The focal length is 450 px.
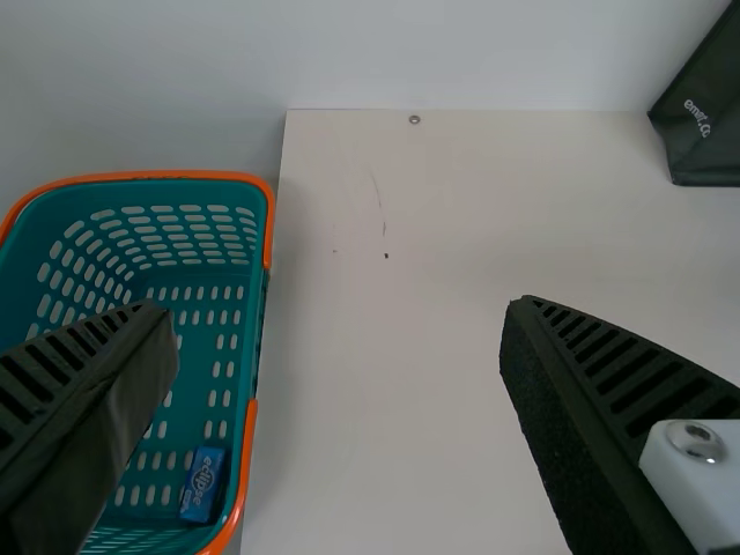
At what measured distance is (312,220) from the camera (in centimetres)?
52.5

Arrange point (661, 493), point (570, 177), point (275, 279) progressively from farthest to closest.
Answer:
point (570, 177) > point (275, 279) > point (661, 493)

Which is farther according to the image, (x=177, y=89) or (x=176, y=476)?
(x=177, y=89)

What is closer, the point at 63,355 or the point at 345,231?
the point at 63,355

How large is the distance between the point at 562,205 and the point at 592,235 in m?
0.050

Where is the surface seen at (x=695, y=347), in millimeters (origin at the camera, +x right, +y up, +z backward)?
(329, -78, -452)

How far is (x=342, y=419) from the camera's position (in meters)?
0.421

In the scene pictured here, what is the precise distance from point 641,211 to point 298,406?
447mm

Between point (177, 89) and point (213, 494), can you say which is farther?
point (177, 89)

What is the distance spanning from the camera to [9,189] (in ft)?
2.117

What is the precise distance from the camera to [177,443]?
0.539 meters

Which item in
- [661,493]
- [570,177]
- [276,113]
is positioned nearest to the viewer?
[661,493]

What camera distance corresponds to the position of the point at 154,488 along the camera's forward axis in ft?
1.692

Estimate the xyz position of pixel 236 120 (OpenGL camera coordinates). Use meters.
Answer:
(-0.185, 0.208, -0.623)

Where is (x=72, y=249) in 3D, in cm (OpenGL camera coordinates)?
(-34.4, 2.5, -51.6)

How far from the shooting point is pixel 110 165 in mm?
695

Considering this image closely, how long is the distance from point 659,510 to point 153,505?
578 millimetres

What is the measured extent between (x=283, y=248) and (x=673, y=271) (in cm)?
43.2

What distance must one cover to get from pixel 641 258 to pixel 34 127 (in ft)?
2.619

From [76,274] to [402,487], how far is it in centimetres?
43.2

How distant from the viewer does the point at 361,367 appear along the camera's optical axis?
17.48 inches

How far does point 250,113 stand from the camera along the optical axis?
612mm

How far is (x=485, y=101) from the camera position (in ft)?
1.951
